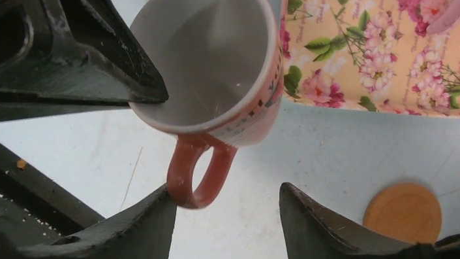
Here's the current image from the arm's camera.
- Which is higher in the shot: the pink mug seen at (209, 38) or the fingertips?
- the pink mug seen at (209, 38)
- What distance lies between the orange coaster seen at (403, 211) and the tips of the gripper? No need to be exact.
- 24 cm
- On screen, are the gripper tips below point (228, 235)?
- no
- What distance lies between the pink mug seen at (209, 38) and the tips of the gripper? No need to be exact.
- 8 cm
